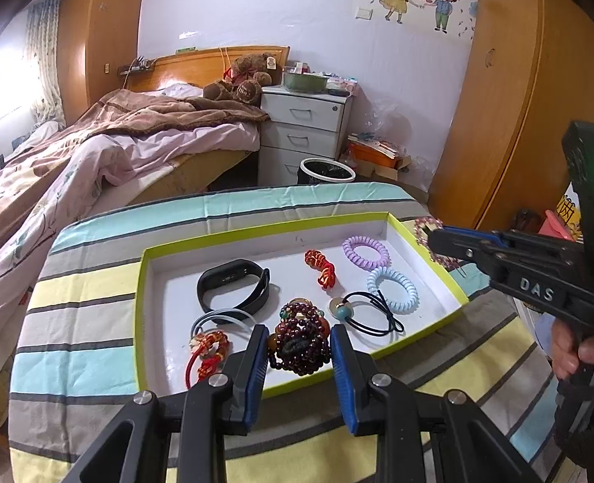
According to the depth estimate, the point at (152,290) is 0.204 m from the camera.
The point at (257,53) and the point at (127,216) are 1.386 m apart.
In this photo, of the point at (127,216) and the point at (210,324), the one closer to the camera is the point at (210,324).
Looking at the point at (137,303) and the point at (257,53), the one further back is the point at (257,53).
